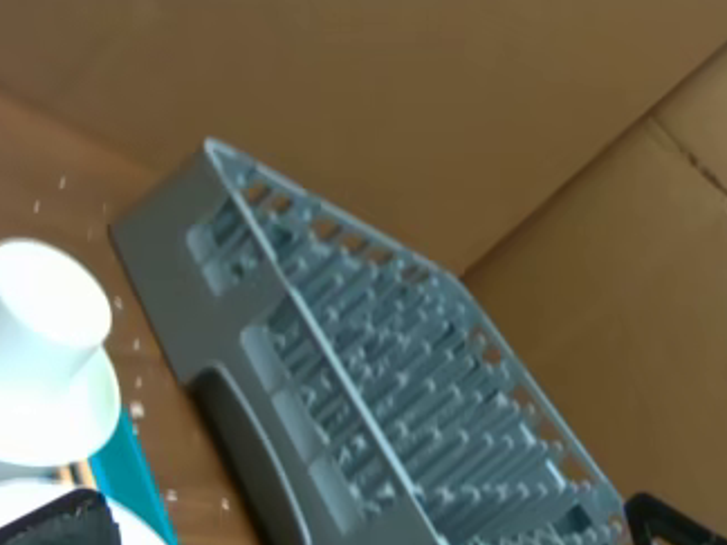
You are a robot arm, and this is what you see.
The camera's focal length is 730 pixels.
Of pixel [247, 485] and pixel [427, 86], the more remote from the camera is pixel [427, 86].
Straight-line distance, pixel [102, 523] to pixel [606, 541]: 577 millimeters.
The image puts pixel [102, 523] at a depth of 97 millimeters.
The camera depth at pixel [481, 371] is 836 millimeters.
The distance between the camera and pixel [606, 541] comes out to 586 millimeters.
